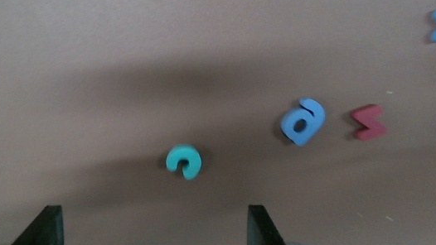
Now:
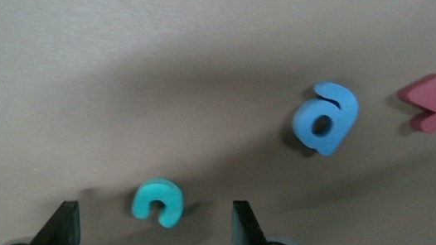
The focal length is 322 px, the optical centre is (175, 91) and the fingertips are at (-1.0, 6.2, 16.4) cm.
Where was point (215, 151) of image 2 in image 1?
[227, 131]
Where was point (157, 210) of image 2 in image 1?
[181, 166]
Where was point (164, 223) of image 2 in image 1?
[186, 176]
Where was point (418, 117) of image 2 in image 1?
[358, 130]
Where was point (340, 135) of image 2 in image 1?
[310, 134]
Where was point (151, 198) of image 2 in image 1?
[180, 156]
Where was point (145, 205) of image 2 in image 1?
[176, 161]
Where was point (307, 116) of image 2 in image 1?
[292, 118]
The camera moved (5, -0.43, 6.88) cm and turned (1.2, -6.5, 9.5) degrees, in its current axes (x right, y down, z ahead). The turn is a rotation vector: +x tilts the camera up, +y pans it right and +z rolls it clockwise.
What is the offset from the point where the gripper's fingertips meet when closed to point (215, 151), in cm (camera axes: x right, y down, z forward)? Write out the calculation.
Match in image 1: (227, 131)
Lens distortion: small
Without the rotation = (227, 131) rotated by (-1.2, 6.5, -9.5) degrees = (272, 127)
Parallax in x = 272 - 215 = 57 px
Pixels from centre = 272 - 175 = 97 px
Depth = (focal length × move right - pixels from centre × move ahead) / parallax = (322 × 5 - 97 × 6.88) / 57 = (1610 - 667.36) / 57 = 942.64 / 57 = 16.5 cm
Right of the camera = (x - centre x) × depth / focal length = (215 - 175) × 16.5 / 322 = 2.0 cm
Down from the camera = (y - centre y) × depth / focal length = (151 - 91) × 16.5 / 322 = 3.1 cm
Offset = (right, down, depth) - fingertips = (2.0, 3.1, 16.5) - (-1.0, 6.2, 16.4) = (3.0, -3.1, 0.1) cm
If I closed now, would that point be between the fingertips? no
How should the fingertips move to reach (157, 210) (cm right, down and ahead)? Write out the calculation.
Match in image 1: (181, 166)
Lens distortion: small
Without the rotation = (181, 166) rotated by (-1.2, 6.5, -9.5) degrees = (231, 169)
Parallax in x = 231 - 157 = 74 px
Pixels from centre = 231 - 175 = 56 px
Depth = (focal length × move right - pixels from centre × move ahead) / parallax = (322 × 5 - 56 × 6.88) / 74 = (1610 - 385.28) / 74 = 1224.72 / 74 = 16.6 cm
Right of the camera = (x - centre x) × depth / focal length = (157 - 175) × 16.6 / 322 = -0.9 cm
Down from the camera = (y - centre y) × depth / focal length = (210 - 91) × 16.6 / 322 = 6.1 cm
Offset = (right, down, depth) - fingertips = (-0.9, 6.1, 16.6) - (-1.0, 6.2, 16.4) = (0.1, -0.1, 0.2) cm
If I closed now, would that point be between the fingertips? yes
